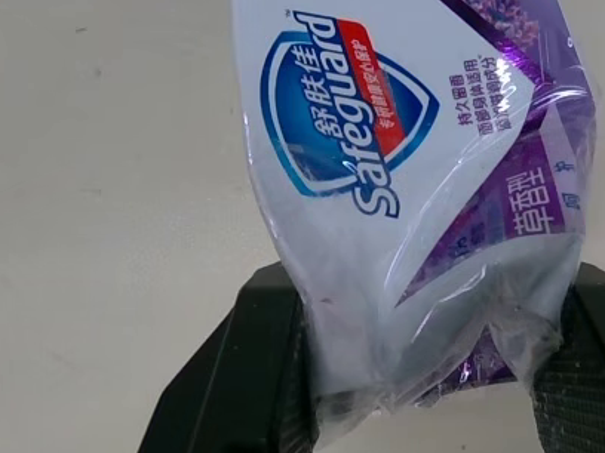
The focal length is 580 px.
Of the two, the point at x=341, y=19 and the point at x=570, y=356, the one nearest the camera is the point at x=570, y=356.
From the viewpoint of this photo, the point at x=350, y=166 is 8.0 cm away.
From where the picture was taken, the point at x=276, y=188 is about 7.9 cm away.
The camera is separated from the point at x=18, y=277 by 15.2 cm.
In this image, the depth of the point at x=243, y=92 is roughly 8.6 cm.
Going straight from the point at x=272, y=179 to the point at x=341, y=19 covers 3.2 cm.
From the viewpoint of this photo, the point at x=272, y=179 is 8.0 cm away.
